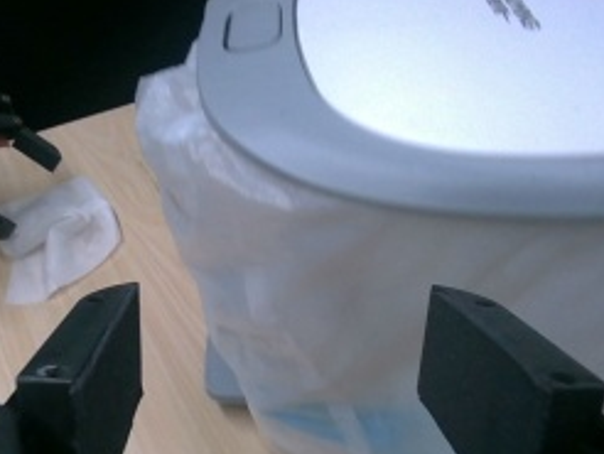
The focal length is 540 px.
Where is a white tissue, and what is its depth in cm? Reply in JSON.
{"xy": [67, 239], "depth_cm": 47.3}
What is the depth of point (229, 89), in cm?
17.9
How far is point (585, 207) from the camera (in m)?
0.14
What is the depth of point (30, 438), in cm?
7.1
